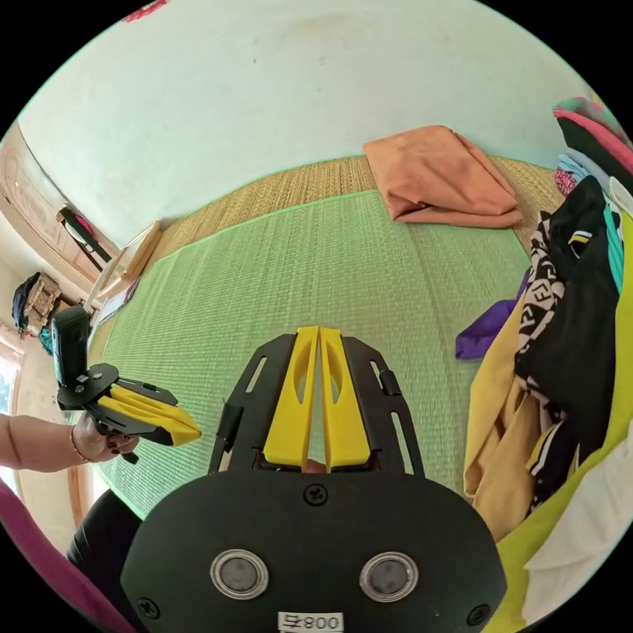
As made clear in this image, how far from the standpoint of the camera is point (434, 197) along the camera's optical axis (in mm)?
330

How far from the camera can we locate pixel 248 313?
0.37 m

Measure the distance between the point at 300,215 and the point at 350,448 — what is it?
1.703 feet

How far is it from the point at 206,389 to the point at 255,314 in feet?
0.53

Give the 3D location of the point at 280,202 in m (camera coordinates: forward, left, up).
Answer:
(0.548, 0.102, 0.331)

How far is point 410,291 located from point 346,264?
0.12m

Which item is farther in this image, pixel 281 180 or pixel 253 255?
pixel 281 180

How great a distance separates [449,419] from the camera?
0.625ft

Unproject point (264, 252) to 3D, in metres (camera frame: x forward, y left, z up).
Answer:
(0.450, 0.117, 0.146)

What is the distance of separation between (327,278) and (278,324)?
115 mm

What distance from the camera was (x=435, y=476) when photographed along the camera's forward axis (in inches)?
6.35

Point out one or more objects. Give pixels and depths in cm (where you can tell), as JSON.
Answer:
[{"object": "green woven mat", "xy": [314, 271], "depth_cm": 37.3}, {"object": "folded orange long-sleeve shirt", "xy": [443, 176]}]

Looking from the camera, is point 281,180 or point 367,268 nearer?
point 367,268

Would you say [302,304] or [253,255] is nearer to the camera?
[302,304]

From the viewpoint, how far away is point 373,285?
31.7 centimetres

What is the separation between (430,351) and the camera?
0.783ft

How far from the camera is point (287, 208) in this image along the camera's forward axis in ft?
1.70

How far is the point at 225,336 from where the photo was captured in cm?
36.3
